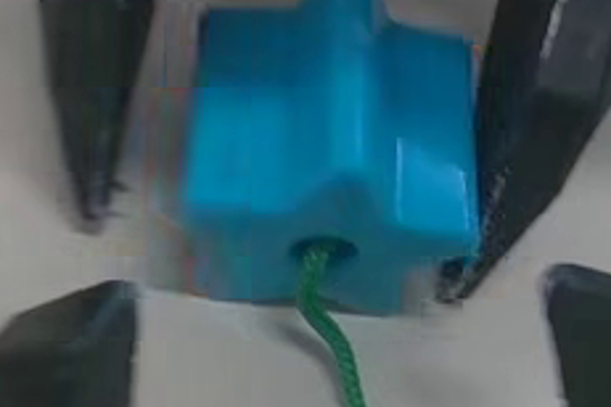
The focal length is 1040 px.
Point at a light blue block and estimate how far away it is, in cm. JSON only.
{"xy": [331, 167], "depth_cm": 10.7}
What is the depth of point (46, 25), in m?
0.12
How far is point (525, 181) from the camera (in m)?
0.11
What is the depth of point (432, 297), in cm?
12.9
